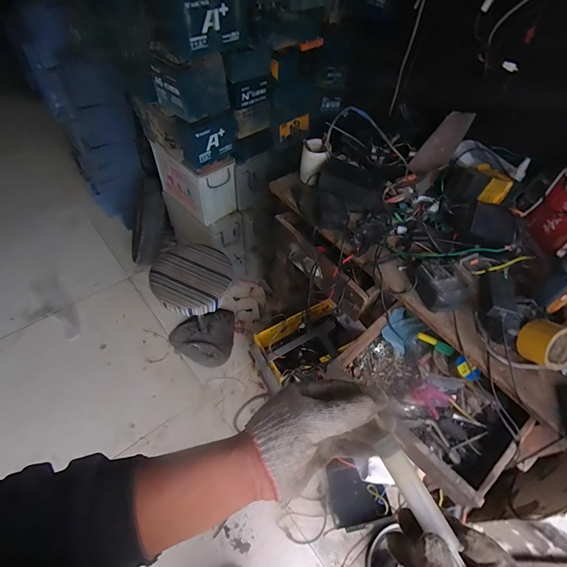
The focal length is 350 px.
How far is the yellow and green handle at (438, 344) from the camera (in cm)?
85.9
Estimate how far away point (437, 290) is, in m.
0.775
